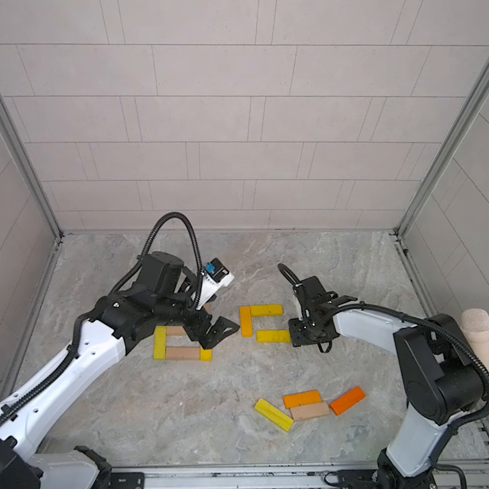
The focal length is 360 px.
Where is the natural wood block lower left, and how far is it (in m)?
(173, 353), 0.943 m
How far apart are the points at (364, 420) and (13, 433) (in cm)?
74.3
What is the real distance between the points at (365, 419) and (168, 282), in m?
0.601
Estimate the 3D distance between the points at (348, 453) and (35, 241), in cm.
105.0
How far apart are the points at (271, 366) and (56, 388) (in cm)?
59.7
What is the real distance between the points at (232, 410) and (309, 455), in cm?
19.2
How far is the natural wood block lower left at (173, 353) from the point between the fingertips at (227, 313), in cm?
27.7
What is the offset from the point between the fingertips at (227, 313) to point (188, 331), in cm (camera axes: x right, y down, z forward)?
-7.4, 2.5, -7.0
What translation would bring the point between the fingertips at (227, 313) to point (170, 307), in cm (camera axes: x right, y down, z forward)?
-10.1, -2.6, -11.6
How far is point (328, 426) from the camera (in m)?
0.837
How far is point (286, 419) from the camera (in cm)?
82.1
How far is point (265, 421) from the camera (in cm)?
83.5
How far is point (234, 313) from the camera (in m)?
1.033
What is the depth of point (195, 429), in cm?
83.0
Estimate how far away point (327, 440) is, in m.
0.816
